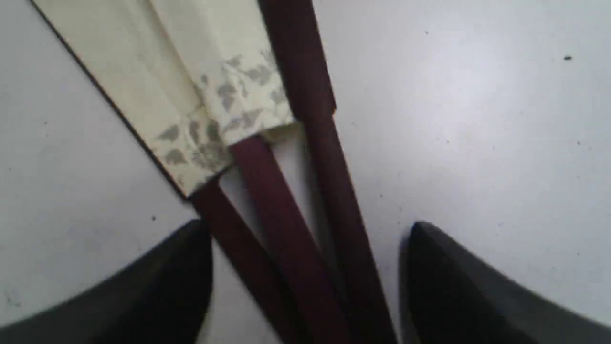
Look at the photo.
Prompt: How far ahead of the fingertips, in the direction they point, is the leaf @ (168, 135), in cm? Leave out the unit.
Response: 3.6

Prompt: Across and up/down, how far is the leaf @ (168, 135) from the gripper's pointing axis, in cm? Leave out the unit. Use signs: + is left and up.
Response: [4.8, 2.3]

